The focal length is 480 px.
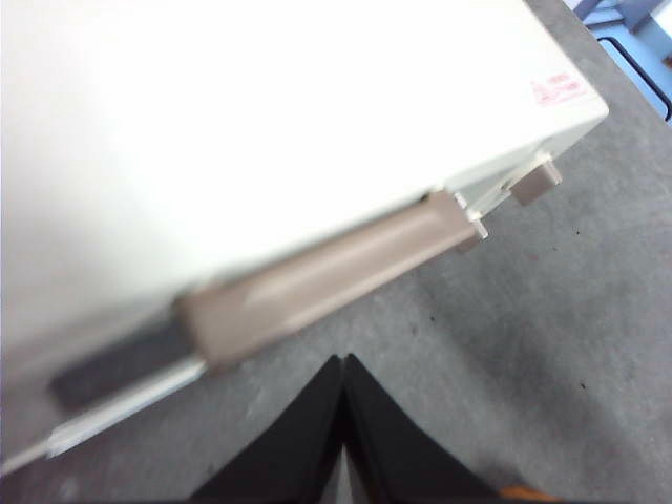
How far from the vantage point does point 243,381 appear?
340 millimetres

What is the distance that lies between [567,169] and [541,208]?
9.4cm

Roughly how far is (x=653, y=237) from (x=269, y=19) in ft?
1.958

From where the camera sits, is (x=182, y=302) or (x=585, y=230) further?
(x=585, y=230)

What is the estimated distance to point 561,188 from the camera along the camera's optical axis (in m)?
0.586

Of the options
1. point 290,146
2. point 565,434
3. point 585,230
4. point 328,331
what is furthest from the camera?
point 585,230

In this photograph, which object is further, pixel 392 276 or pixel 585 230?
pixel 585 230

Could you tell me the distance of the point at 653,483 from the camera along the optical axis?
1.428 ft

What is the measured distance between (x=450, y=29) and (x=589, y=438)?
37.4 centimetres

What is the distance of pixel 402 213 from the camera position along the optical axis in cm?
20.7

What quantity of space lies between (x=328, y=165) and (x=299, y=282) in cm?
4.5

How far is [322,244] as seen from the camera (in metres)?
0.186

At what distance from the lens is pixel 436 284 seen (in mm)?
446

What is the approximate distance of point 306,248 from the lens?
7.14 inches

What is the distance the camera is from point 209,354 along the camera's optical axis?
152mm

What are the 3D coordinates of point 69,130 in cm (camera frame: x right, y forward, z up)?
(-8.4, 14.7, 3.7)

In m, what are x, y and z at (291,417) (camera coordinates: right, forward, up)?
(-0.010, 0.090, -0.031)

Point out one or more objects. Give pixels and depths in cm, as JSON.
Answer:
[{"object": "oven", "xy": [264, 126], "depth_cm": 17.6}]
